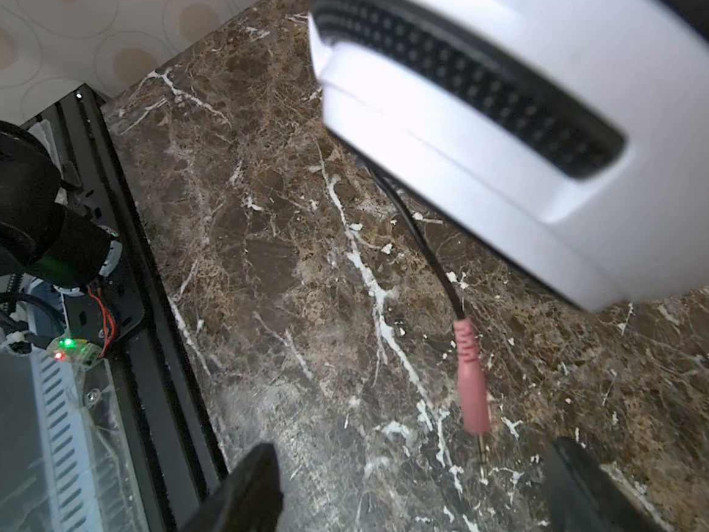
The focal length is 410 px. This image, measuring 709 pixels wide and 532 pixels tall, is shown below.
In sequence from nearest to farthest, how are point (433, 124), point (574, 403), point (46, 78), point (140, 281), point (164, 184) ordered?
point (433, 124) → point (574, 403) → point (140, 281) → point (164, 184) → point (46, 78)

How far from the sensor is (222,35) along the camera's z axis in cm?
57.9

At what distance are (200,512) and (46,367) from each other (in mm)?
438

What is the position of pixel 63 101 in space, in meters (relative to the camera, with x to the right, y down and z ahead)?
(-0.400, -0.219, 0.625)

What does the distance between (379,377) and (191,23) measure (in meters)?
0.59

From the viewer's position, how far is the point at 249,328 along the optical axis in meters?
0.38

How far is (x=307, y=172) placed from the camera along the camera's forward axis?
1.406ft

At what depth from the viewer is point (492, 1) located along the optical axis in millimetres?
46

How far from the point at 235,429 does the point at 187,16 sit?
563mm

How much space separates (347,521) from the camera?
29.7cm

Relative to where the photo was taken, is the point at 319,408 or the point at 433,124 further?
the point at 319,408

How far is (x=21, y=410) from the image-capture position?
16.74 inches

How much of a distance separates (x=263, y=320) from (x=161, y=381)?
0.321 ft

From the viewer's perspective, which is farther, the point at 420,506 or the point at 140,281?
the point at 140,281

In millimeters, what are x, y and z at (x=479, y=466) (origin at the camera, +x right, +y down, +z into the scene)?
(85, 124, 278)

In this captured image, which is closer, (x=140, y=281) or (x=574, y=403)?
(x=574, y=403)

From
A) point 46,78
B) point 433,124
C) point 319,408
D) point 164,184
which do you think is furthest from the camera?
point 46,78

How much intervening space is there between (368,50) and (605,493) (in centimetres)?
8.2

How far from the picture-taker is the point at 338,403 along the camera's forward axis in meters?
0.33

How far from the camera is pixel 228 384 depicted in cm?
36.8

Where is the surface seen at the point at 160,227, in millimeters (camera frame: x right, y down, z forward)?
(-199, -41, 467)

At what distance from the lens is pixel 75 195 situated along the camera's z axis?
1.684 ft

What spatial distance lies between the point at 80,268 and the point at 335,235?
0.24 metres
